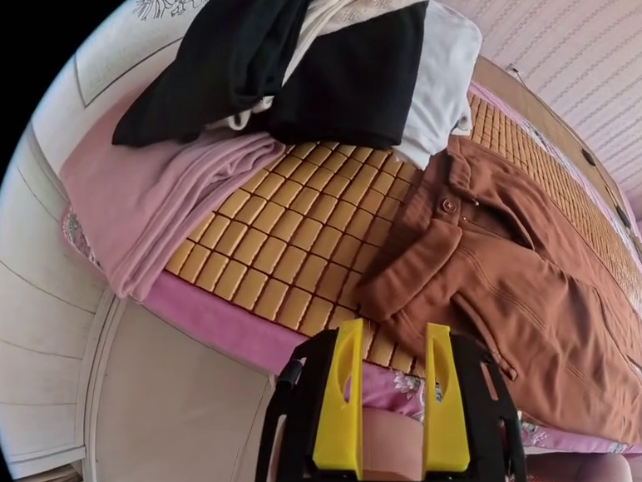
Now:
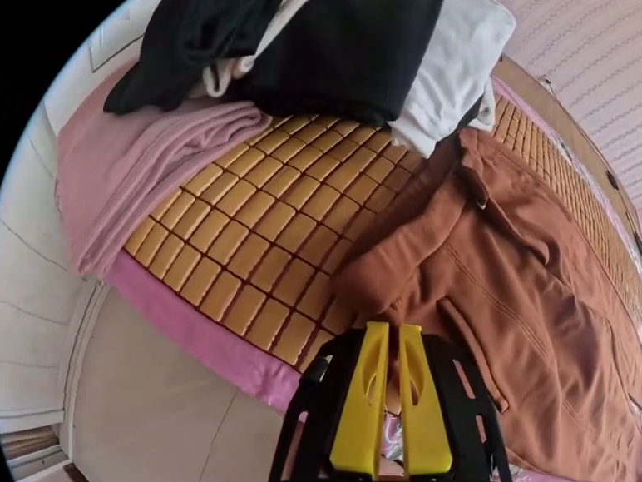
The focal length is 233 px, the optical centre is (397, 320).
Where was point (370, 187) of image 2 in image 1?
[378, 199]
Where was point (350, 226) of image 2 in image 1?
[369, 232]
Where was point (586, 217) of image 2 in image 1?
[565, 198]
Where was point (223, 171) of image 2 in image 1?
[250, 194]
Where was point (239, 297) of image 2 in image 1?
[288, 299]
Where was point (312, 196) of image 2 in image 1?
[333, 210]
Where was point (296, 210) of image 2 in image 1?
[322, 223]
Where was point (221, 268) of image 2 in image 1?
[268, 276]
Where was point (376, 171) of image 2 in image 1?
[380, 184]
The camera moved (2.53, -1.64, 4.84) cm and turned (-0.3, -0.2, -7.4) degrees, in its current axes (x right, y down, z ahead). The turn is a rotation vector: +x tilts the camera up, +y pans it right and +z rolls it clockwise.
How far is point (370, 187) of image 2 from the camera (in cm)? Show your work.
In image 1: (378, 199)
Lens distortion: too large to triangulate
Depth ≈ 21.7 cm
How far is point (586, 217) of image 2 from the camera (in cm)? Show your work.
In image 1: (565, 198)
Lens distortion: too large to triangulate
Depth ≈ 46.5 cm
